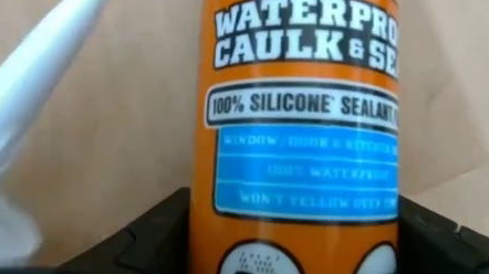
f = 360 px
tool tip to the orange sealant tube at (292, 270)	4.4 cm
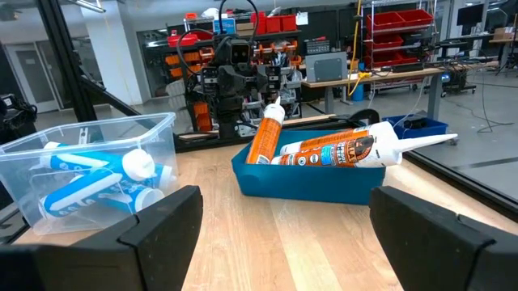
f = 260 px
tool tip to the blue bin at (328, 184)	31.5 cm
